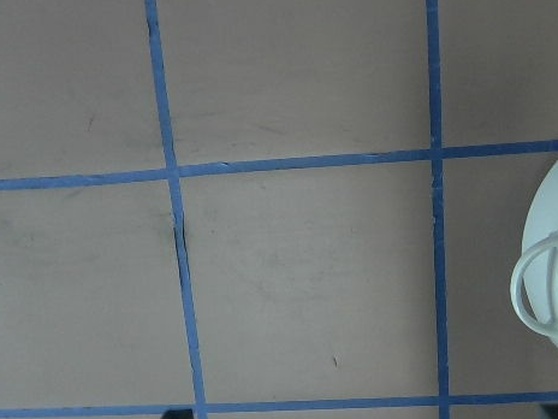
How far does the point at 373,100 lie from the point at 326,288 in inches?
7.02

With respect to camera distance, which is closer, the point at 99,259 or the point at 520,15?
the point at 520,15

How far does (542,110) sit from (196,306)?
364mm

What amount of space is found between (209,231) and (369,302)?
165mm

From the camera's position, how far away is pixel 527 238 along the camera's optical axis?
449mm

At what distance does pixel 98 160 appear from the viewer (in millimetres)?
531

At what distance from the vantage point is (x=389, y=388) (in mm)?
532

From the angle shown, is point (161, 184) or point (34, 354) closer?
point (161, 184)

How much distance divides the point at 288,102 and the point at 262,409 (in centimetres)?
30.2

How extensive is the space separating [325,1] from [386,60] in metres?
0.072

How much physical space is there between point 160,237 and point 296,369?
7.18 inches

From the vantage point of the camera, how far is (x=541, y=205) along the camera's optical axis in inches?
16.98

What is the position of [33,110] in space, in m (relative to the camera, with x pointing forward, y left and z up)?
(0.531, 0.226, 0.091)

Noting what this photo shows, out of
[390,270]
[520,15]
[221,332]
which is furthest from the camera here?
[221,332]

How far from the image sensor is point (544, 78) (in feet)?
1.513

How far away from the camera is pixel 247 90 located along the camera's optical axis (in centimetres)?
49.9

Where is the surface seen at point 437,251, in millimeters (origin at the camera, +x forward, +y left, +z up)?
(501, -145, -38)

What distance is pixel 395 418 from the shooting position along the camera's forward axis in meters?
0.537

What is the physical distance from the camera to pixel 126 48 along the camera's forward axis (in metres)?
0.508

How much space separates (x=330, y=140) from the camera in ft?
1.630

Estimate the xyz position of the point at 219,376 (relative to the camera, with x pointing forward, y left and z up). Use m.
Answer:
(0.555, 0.059, -0.165)

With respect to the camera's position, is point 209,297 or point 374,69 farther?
point 209,297

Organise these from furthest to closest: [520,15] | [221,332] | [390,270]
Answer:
[221,332] > [390,270] > [520,15]
